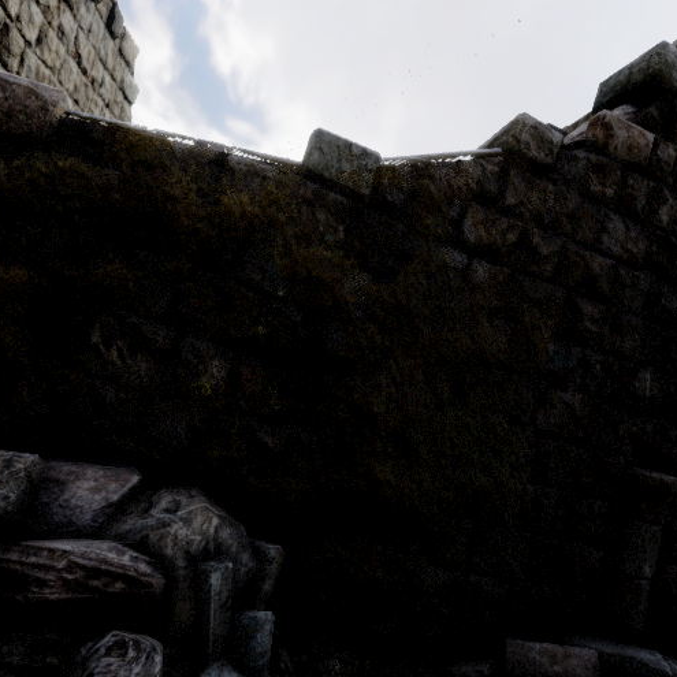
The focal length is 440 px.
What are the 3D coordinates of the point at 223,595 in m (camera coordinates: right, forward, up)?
(-0.60, 2.47, -1.38)

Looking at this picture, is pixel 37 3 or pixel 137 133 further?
pixel 37 3

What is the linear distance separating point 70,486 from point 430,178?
3.17 metres

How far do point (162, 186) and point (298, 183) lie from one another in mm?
920

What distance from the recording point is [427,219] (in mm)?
3381

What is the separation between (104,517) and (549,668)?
10.9 ft

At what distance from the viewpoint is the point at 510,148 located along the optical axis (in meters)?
3.46

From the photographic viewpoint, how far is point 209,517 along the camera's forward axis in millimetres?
2690

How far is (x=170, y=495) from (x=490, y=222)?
3.05 m

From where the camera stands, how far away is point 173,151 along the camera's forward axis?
9.93 ft

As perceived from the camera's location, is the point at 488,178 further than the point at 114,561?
Yes

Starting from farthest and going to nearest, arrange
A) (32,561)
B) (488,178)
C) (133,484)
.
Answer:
(488,178)
(133,484)
(32,561)

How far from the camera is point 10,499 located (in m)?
2.22

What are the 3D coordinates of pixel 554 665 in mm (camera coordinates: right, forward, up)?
(1647, 3235, -2458)

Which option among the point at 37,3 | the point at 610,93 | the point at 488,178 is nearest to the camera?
the point at 488,178

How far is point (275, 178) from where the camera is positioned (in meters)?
3.21

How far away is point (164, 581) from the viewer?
2224mm

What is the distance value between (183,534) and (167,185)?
86.0 inches

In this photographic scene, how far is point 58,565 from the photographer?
6.95ft

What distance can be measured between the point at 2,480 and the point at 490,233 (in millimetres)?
3445

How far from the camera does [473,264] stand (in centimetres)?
347

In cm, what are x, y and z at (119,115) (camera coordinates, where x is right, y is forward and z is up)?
(-372, 783, 387)

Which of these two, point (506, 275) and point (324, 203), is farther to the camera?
point (506, 275)
